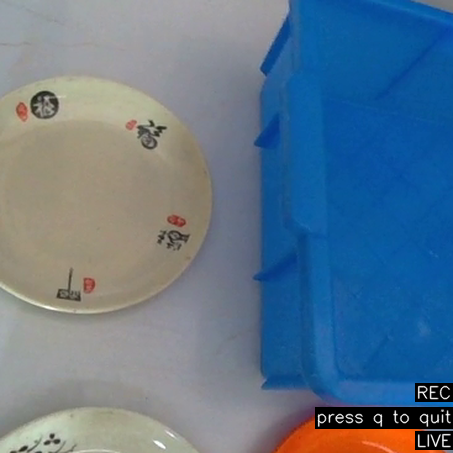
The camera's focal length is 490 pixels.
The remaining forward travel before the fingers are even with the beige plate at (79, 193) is 20.6 centimeters.
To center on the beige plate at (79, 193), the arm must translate left.
